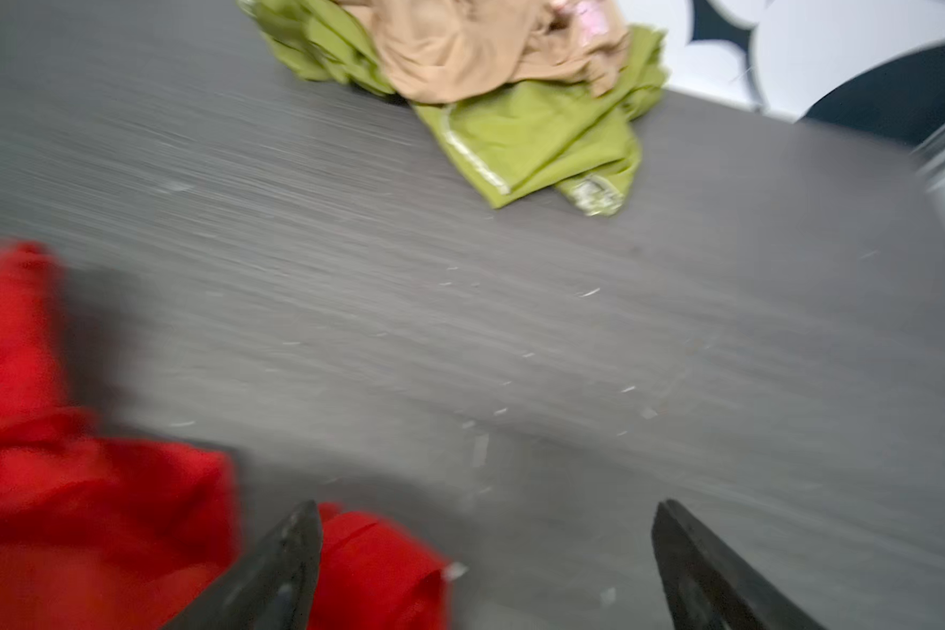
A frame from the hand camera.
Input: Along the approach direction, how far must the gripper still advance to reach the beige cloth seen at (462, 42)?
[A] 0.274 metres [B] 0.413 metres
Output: A
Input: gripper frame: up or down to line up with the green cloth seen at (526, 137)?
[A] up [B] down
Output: A
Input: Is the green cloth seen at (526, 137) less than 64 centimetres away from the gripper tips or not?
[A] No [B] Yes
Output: B
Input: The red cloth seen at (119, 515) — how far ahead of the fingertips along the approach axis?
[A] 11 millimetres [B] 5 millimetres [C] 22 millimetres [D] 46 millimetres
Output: D
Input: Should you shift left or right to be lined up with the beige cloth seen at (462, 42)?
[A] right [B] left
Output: B
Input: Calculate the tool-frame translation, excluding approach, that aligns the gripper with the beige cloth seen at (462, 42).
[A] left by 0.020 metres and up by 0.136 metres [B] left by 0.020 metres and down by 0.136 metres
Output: A
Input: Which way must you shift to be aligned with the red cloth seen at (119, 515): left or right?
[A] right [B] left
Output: B
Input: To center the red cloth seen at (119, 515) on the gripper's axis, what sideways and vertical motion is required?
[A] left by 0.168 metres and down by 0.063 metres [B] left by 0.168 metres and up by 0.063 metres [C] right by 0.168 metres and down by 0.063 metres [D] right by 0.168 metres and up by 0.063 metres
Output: A
